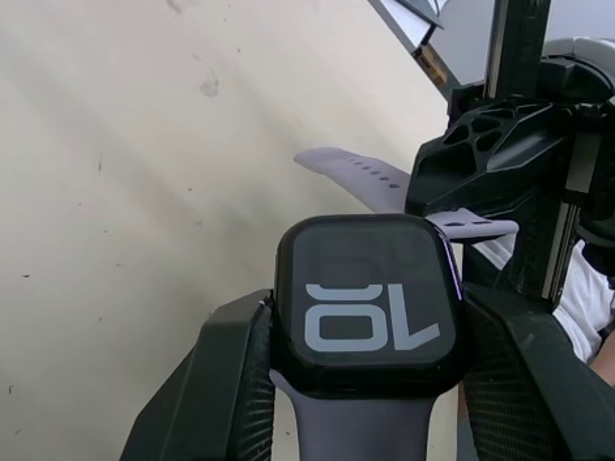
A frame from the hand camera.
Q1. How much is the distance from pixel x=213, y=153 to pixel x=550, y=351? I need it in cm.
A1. about 21.3 cm

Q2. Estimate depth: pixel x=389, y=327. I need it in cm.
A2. about 8.9 cm

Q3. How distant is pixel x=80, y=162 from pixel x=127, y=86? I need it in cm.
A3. about 5.6 cm

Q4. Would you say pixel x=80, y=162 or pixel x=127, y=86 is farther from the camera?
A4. pixel x=127, y=86

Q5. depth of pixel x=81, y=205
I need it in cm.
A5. about 18.7 cm

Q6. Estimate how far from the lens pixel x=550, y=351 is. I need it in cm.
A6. about 6.7 cm

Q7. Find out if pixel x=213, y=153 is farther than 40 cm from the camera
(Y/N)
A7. N

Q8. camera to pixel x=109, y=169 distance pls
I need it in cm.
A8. about 20.5 cm

